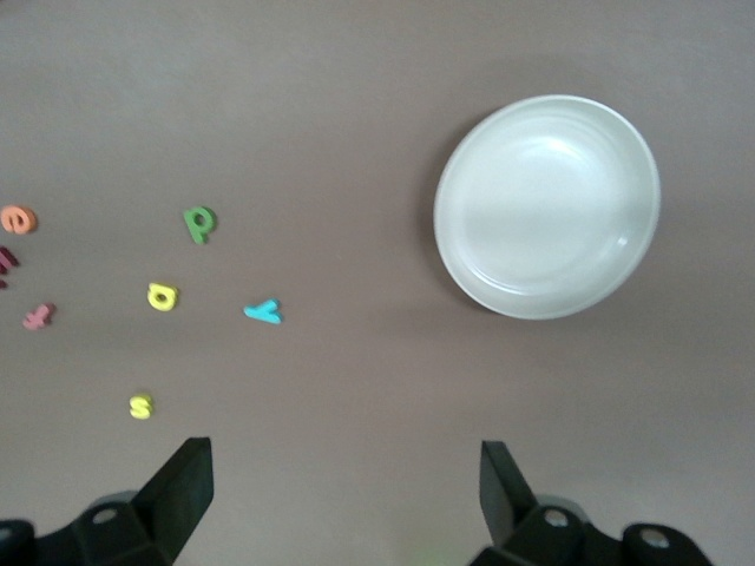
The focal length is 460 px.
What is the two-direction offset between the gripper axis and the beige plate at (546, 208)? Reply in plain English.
The alignment correction needed for the beige plate at (546, 208) in the gripper frame is 16.7 cm to the right and 10.0 cm up.
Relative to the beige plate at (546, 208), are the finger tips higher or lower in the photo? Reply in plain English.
The finger tips are lower in the photo.
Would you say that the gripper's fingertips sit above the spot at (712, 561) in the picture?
Yes.
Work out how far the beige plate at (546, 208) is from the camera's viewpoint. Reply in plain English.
The beige plate at (546, 208) sits 42.1 cm from the camera.
